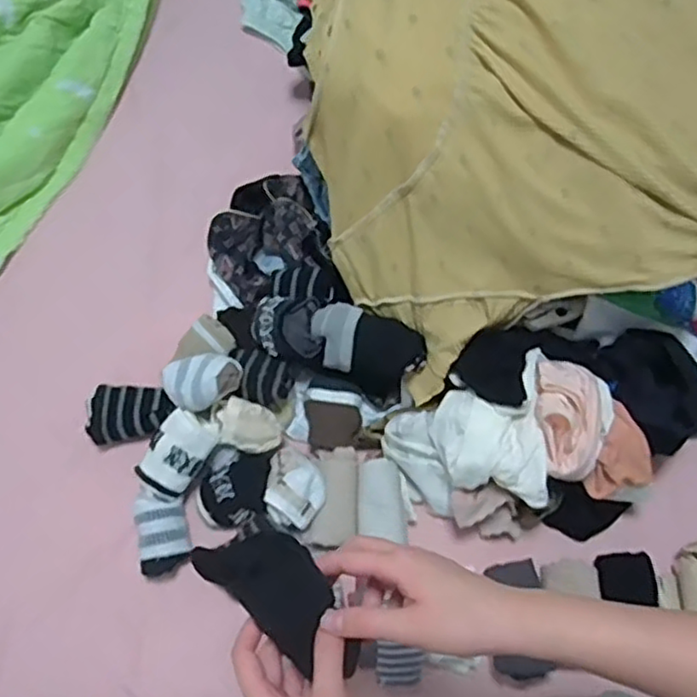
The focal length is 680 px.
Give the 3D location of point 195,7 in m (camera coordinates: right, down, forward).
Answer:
(-0.218, -0.487, 0.992)

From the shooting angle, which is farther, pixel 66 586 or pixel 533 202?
pixel 66 586

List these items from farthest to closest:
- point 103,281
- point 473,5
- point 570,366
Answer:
1. point 103,281
2. point 570,366
3. point 473,5

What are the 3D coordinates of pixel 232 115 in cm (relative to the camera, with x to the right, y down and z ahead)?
(-15.7, -31.4, 93.4)

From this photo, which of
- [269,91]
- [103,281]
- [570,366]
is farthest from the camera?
[269,91]

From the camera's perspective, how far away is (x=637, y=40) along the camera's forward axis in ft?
1.925

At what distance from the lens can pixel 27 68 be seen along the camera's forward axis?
868 millimetres

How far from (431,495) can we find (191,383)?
0.930 feet

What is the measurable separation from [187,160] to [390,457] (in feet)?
1.560

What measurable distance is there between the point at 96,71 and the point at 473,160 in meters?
0.565

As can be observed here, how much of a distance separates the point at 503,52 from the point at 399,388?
1.168 ft

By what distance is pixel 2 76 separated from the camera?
857 millimetres

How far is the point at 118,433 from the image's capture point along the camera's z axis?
2.476 ft

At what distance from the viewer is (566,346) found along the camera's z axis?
29.14 inches

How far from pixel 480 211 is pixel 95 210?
0.501m

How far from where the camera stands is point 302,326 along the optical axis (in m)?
0.722

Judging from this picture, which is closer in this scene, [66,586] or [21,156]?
[66,586]

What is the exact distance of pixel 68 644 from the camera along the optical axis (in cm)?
71.3

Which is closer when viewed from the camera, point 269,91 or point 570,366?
point 570,366

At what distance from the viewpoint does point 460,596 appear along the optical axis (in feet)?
1.320

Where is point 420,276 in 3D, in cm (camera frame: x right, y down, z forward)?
(7.4, -7.4, 70.5)

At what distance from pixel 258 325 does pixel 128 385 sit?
17.8cm

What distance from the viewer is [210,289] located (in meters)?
0.831
